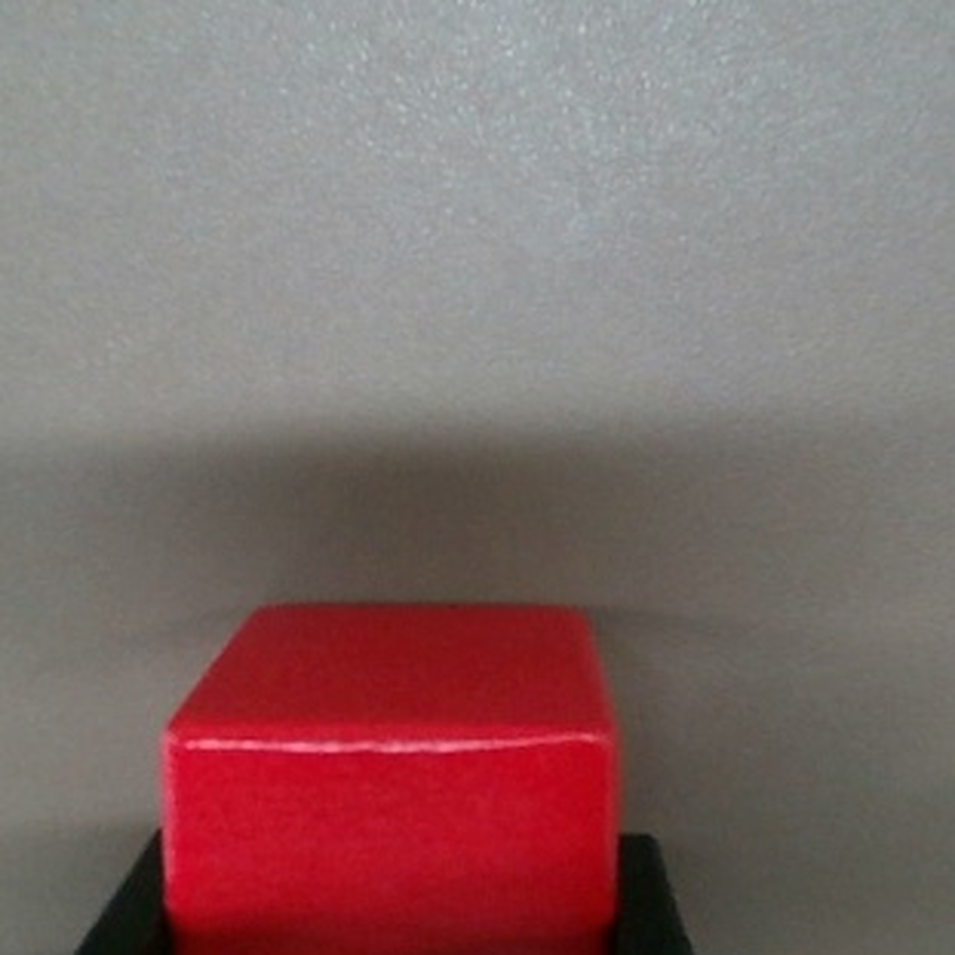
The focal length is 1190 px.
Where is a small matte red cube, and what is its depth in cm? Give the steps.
Position in the image: (388, 824)
Endpoints: (167, 867), (612, 867)
Size in pixels = 612 - 167 = 445 px
True size ~ 4.8 cm
Distance = focal length * true size / size in pixels = 1190 * 4.8 / 445 = 12.8 cm
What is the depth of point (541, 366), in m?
0.162
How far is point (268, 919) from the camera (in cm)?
12.9
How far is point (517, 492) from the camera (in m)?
0.165
